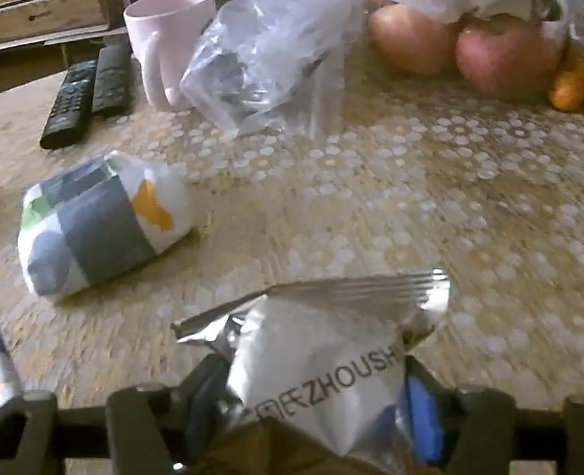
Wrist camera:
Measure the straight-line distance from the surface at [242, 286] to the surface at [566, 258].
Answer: around 19.3 cm
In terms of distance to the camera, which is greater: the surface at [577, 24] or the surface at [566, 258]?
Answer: the surface at [577, 24]
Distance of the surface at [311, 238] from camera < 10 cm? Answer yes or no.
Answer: no
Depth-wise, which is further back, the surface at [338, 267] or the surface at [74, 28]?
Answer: the surface at [74, 28]
